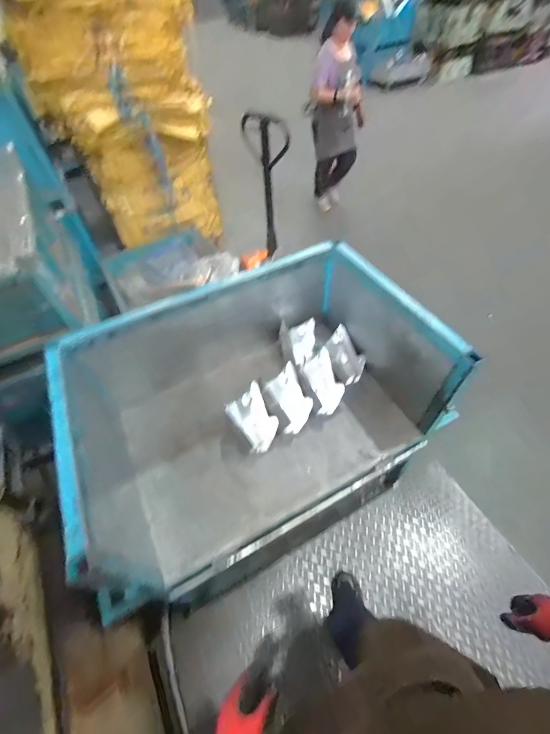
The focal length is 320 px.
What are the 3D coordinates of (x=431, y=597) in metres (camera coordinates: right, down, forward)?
(0.531, 0.785, 1.101)

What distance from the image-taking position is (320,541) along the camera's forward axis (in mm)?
1209

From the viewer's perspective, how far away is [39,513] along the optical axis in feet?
2.462

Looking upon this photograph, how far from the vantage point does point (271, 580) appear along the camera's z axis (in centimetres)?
115.8

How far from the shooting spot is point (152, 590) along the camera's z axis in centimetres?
82.3

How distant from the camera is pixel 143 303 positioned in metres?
2.215

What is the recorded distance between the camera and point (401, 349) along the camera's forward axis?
40.94 inches

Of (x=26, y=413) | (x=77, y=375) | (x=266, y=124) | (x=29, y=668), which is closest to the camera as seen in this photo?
(x=29, y=668)

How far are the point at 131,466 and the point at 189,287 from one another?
59.40 inches

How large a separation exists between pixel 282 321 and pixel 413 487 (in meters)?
0.857

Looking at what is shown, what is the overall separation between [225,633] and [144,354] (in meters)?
0.959

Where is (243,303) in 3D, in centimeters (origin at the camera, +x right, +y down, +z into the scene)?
(-11.9, -23.8, 121.5)

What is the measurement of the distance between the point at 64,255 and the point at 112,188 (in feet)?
2.630

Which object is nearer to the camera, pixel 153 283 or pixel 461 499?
pixel 461 499

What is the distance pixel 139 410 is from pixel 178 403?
0.130 metres

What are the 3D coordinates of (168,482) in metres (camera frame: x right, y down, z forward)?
(-0.344, 0.372, 1.042)

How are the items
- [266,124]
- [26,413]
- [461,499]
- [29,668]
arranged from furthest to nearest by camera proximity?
[266,124] > [26,413] > [461,499] > [29,668]

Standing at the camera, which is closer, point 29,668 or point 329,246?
point 29,668

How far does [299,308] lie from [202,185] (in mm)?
1785

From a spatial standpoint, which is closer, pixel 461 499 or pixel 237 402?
pixel 237 402

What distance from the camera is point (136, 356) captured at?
42.10 inches

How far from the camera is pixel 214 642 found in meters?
1.050

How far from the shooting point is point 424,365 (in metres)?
0.970
